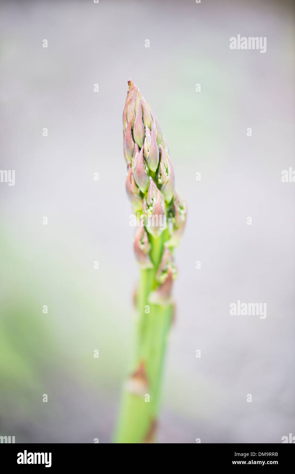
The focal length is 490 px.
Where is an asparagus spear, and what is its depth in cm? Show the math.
Position in the image: (152, 261)
Edges: (138, 88), (146, 441)
Span in pixels = sqrt((146 - 138)^2 + (441 - 88)^2) = 353 px
True span ≈ 9.5 cm
Depth = focal length * true span / span in pixels = 490 * 9.5 / 353 = 13.2 cm
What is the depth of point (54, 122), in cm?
16.4
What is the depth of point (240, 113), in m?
0.165
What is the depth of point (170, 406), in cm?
16.5
